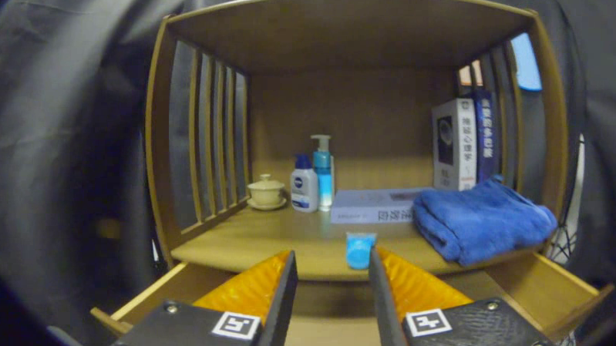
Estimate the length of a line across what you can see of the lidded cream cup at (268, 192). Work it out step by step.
True size ≈ 8.4 cm
Edge pixels: (248, 192), (286, 192)
Size in pixels = 286 - 248 = 38 px
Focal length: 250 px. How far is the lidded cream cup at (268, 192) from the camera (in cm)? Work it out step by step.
Depth = focal length * true size / size in pixels = 250 * 8.4 / 38 = 55.3 cm
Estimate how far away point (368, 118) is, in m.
0.604
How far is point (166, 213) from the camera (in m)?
0.288
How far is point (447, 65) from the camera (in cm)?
53.1
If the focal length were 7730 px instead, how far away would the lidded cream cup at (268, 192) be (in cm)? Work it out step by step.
Depth = focal length * true size / size in pixels = 7730 * 8.4 / 38 = 1708.7 cm
